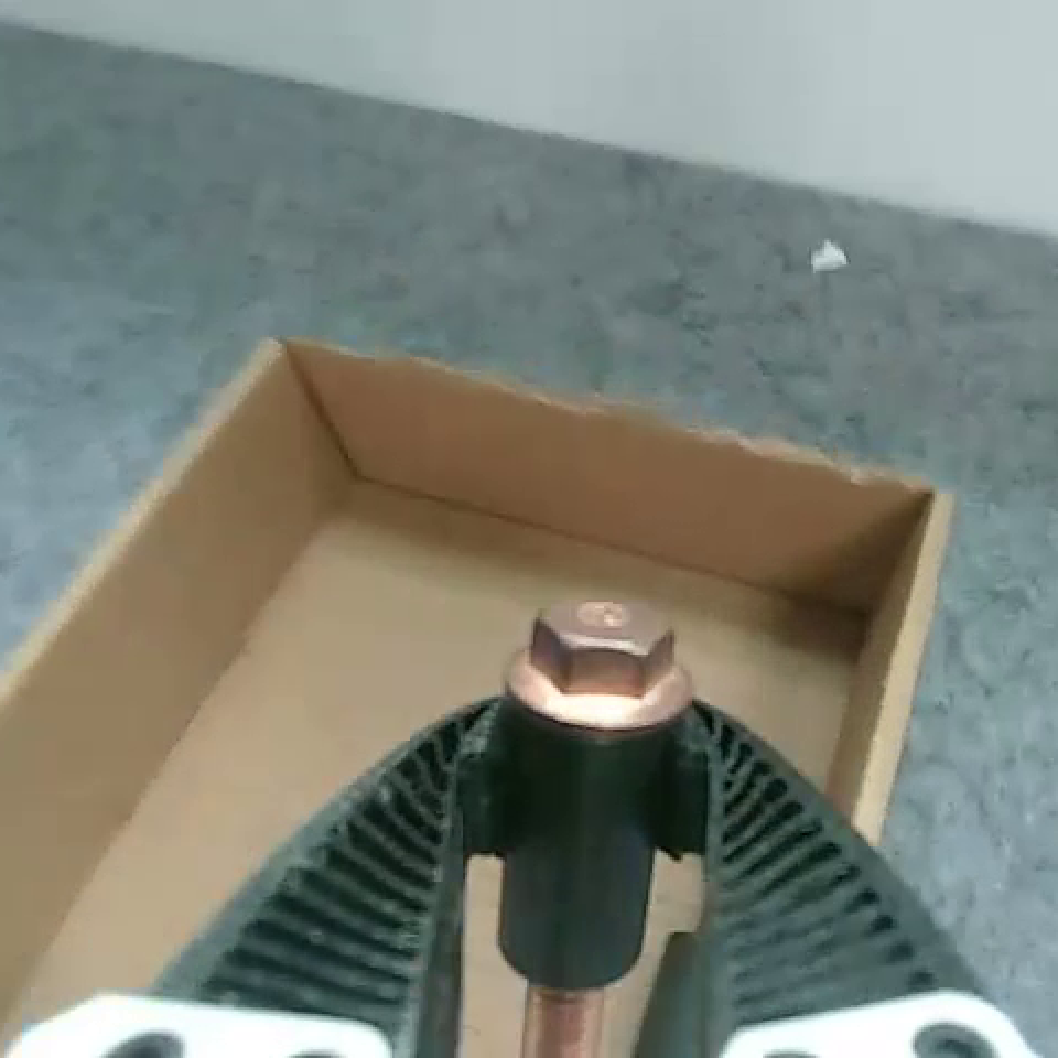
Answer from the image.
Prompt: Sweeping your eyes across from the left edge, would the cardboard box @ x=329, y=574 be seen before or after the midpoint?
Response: before

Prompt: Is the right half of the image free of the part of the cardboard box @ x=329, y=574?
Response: yes

